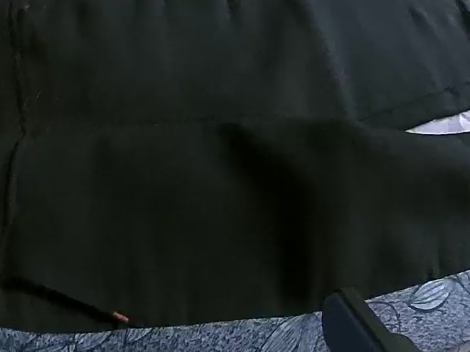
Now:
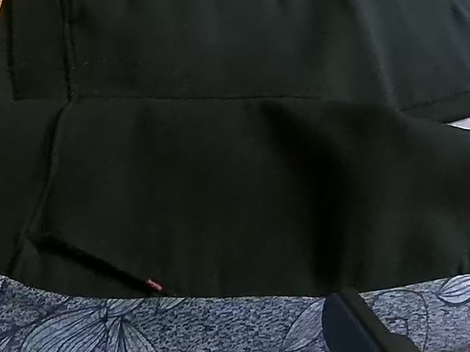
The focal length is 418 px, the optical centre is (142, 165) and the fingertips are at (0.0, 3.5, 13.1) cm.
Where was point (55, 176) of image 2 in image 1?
[14, 214]
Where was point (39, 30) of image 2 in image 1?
out of view
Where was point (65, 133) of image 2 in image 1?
[21, 169]
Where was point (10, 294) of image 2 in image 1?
out of view
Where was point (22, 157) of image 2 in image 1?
out of view
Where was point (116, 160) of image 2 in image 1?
[75, 193]
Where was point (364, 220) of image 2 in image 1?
[330, 236]
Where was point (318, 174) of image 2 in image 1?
[280, 193]
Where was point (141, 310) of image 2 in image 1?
[110, 343]
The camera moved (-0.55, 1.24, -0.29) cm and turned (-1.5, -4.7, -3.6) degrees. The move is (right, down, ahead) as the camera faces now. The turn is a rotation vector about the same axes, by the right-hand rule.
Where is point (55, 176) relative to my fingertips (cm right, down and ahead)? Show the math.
In image 1: (14, 214)
Lens distortion: too large to triangulate
Estimated depth ≈ 26.8 cm
Right of the camera = (x − centre x) × depth / focal length = (55 − 142) × 26.8 / 418 = -5.6 cm
Down from the camera = (y − centre y) × depth / focal length = (176 − 165) × 26.8 / 418 = 0.7 cm
Offset = (right, down, depth) − fingertips = (-5.6, 0.7, 26.8) − (0.0, 3.5, 13.1) = (-5.6, -2.8, 13.7) cm
Between the fingers? no
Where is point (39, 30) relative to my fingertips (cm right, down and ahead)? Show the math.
In image 1: out of view, so can't triangulate
Estimated depth ≈ 31.9 cm
Right of the camera ≈ -8.3 cm
Down from the camera ≈ -11.0 cm
Offset = (right, down, depth) − fingertips = (-8.3, -11.0, 31.9) − (0.0, 3.5, 13.1) = (-8.3, -14.5, 18.8) cm
Between the fingers? no
